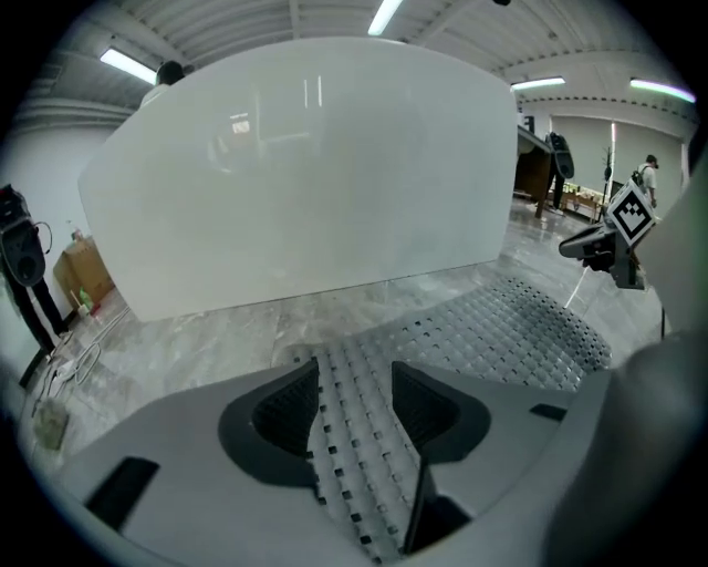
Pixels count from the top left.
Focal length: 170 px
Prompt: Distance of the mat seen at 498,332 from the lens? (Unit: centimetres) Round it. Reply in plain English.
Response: Its depth is about 24 centimetres.

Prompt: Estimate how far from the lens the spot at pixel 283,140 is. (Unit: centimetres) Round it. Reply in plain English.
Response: 23 centimetres.

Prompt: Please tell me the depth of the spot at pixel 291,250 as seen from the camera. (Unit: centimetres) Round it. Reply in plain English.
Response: Roughly 35 centimetres.

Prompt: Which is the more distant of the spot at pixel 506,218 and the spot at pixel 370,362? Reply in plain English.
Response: Looks like the spot at pixel 506,218.

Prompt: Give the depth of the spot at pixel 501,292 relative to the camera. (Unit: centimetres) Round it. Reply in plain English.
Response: About 33 centimetres from the camera.

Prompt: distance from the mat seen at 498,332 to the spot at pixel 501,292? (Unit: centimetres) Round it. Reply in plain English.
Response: About 14 centimetres, straight-line.

